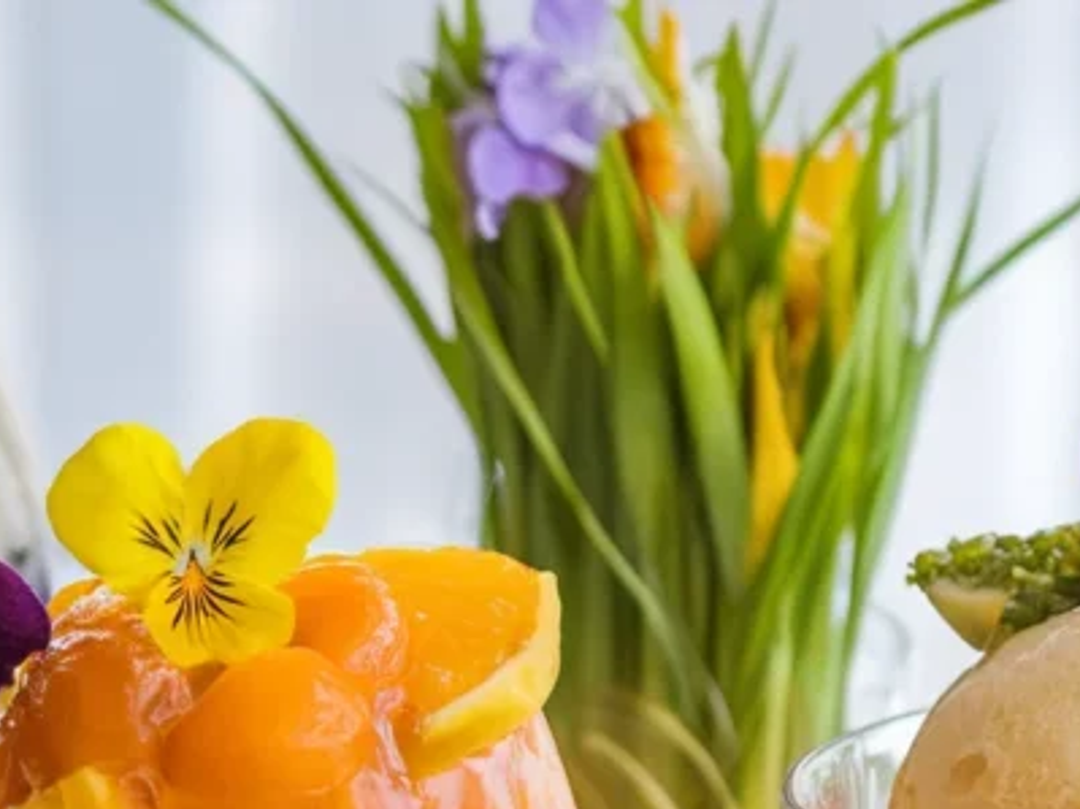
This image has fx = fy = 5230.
Prompt: width of the edible flower garnish @ (198, 528), in centimeters?
Response: It measures about 3.0 cm.

